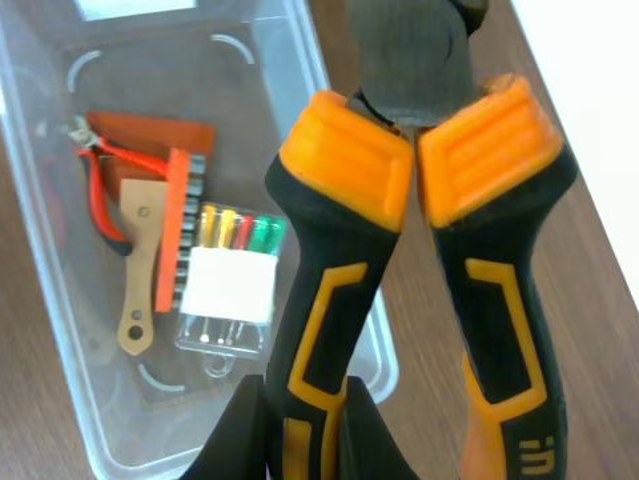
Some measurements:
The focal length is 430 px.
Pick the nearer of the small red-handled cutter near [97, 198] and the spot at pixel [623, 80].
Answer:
The small red-handled cutter near [97, 198]
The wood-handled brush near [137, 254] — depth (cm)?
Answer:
31.0 centimetres
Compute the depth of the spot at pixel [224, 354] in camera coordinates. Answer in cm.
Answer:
34.1 centimetres
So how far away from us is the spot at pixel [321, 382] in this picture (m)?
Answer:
0.070 metres
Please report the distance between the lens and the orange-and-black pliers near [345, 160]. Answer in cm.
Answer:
6.0 centimetres
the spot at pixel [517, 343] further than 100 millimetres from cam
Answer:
No
